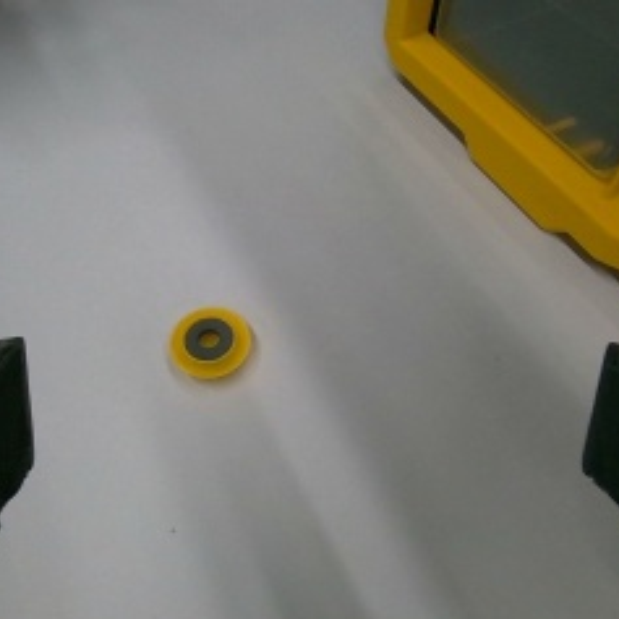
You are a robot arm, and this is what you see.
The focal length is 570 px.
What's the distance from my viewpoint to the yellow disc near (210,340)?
21 centimeters

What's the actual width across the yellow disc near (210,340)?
3 centimeters

